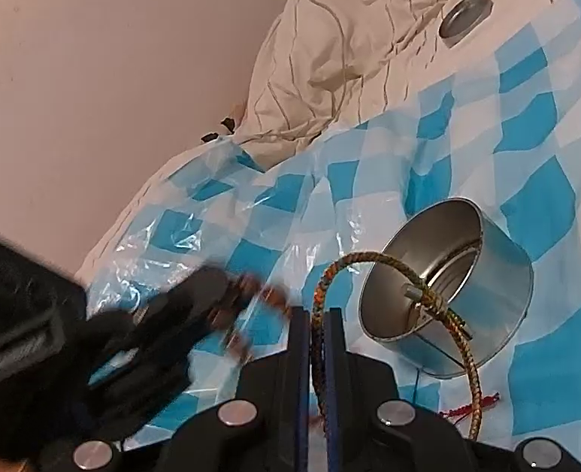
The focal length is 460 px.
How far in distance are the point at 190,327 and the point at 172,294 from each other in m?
0.02

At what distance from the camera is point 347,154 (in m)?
0.44

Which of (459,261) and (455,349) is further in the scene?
(459,261)

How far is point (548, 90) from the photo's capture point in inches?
12.65

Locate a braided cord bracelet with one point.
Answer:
(450,319)

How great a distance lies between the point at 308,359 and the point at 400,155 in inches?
13.38

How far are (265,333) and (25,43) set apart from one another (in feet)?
2.94

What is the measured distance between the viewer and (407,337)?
0.756 feet

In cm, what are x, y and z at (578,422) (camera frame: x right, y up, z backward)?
(12.2, -8.2, -15.9)

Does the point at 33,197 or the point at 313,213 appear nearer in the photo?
the point at 313,213

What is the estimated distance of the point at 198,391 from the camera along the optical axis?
1.479 ft

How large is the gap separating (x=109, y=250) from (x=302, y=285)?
1.078 feet

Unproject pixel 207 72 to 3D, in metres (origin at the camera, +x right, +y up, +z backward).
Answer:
(-0.208, 0.402, -1.085)

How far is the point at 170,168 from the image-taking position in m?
0.68

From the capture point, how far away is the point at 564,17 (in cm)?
36.6

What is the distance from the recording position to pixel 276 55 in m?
0.88

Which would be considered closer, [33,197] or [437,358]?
[437,358]

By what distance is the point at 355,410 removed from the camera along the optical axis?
8.7cm
